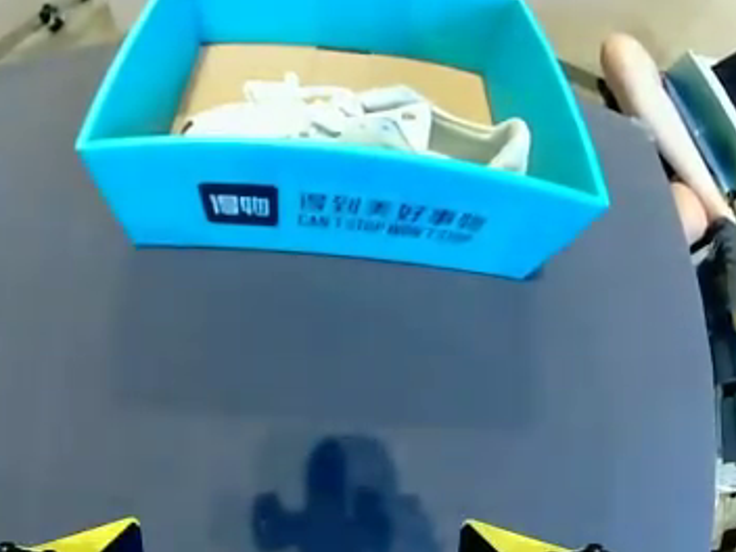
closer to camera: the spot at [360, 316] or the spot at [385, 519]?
Going with the spot at [385, 519].
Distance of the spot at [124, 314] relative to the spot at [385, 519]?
10.9 in
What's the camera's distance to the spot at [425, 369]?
The depth is 14.2 in.
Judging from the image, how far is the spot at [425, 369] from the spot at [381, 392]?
Looks like 1.7 in.
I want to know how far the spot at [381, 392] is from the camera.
Around 13.6 in.
